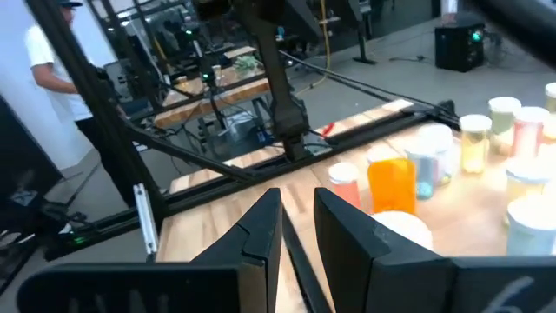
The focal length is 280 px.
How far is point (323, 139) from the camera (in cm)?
75.4
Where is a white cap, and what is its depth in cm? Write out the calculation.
Pixel: (342, 170)
Edge pixels: (328, 173), (357, 173)
Size in pixels = 357 - 328 = 29 px
Real size: about 2.8 cm
Distance from the camera = focal length * real size / size in pixels = 280 * 2.8 / 29 = 27.0 cm
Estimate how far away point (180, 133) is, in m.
1.722
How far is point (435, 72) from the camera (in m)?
3.392
